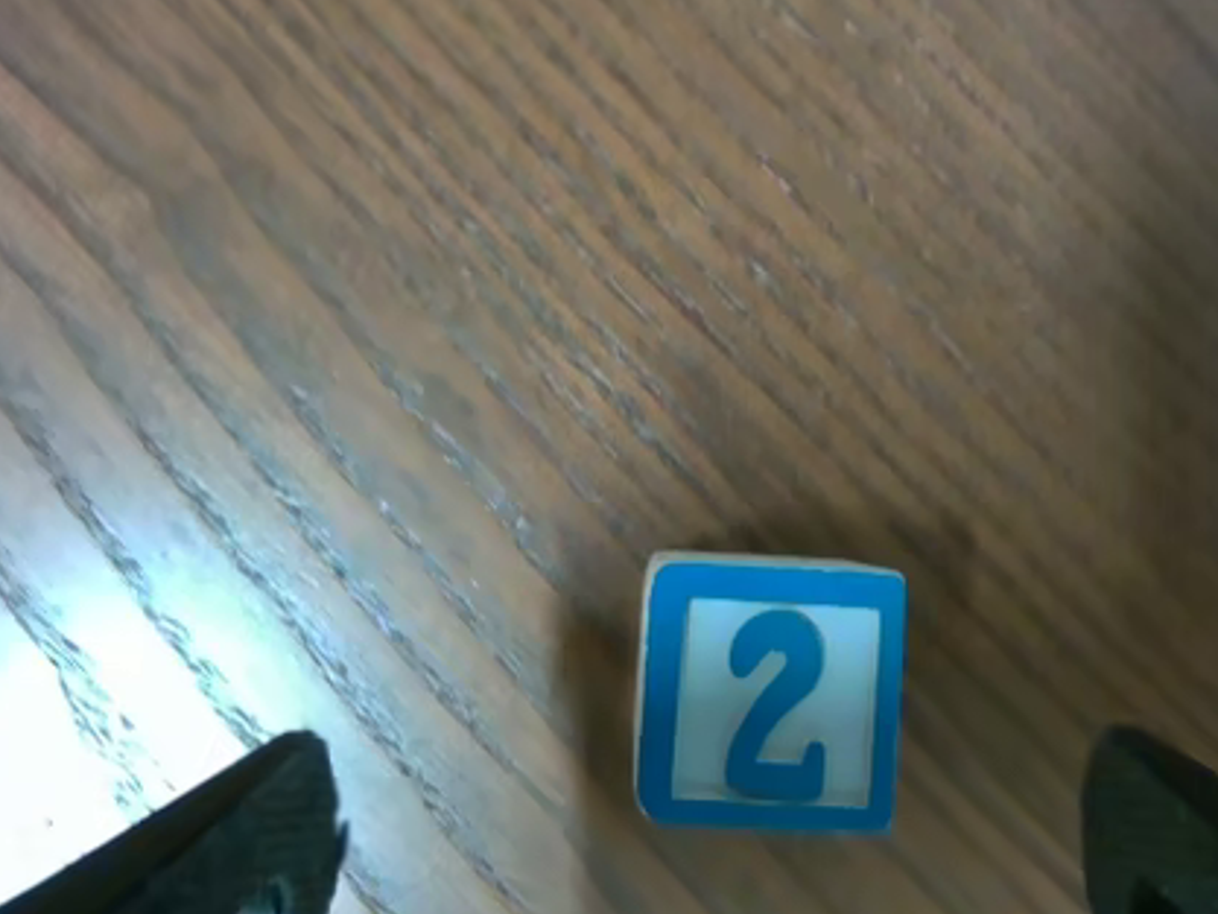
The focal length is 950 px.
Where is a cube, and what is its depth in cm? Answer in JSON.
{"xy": [772, 632], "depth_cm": 10.7}
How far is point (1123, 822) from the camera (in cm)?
8.5
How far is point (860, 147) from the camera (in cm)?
14.4
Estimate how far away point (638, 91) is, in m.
0.143
